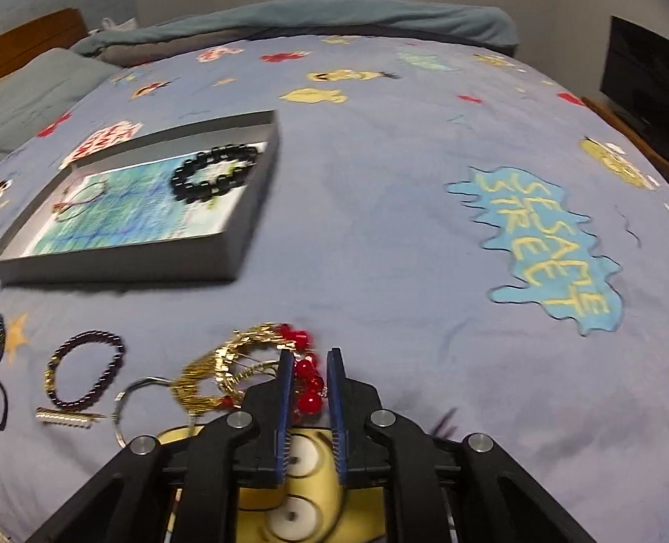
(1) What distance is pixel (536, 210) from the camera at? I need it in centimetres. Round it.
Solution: 21 cm
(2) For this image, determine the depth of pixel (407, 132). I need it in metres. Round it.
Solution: 0.30 m
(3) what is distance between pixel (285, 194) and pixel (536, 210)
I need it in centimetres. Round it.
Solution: 20 cm
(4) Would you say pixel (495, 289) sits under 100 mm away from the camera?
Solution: nope
